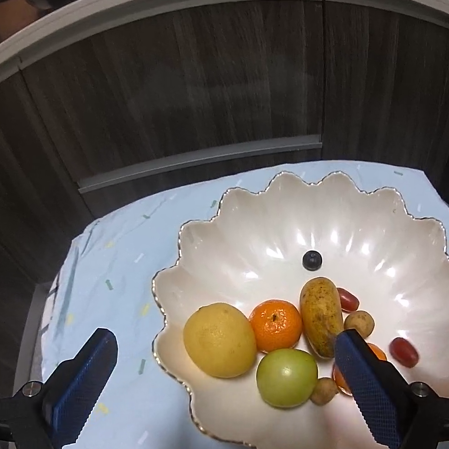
Question: Quick check: is the big yellow citrus fruit located at (220,343) less than 1.1 inches wide?
Answer: No

Question: Which side of the image would the big yellow citrus fruit located at (220,343) move toward on its way to the potato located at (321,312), the left or the right?
Answer: Right

Question: When the scalloped white bowl located at (242,257) is moved to the potato, does it go right or left in the photo?
Answer: Right

Question: In camera depth, does carrying the big yellow citrus fruit located at (220,343) to the scalloped white bowl located at (242,257) take it farther from the lens or closer to the lens?
Answer: Farther

Question: To move the tangerine located at (275,321) onto the spot where the big yellow citrus fruit located at (220,343) is, which way and how far in camera left/right, up/down and forward/back?
Answer: 1.7 inches to the left, 0.4 inches down, 1.0 inches back

Question: For the scalloped white bowl located at (242,257) to reach the big yellow citrus fruit located at (220,343), which vertical direction in the image does it need to move?
Answer: Down

